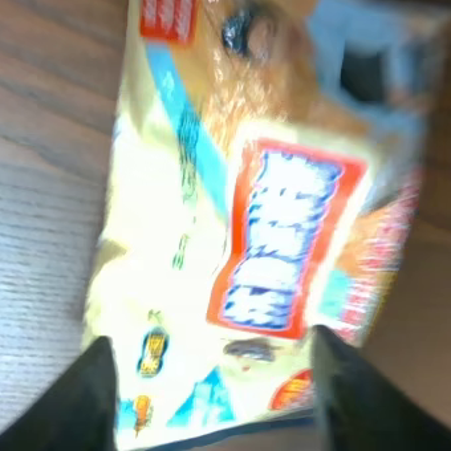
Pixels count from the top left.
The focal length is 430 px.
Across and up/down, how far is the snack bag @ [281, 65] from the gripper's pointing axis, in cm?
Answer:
The gripper should go 2.5 cm to the right and 5.6 cm up.
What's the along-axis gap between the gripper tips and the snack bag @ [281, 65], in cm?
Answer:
Looks like 7.5 cm.
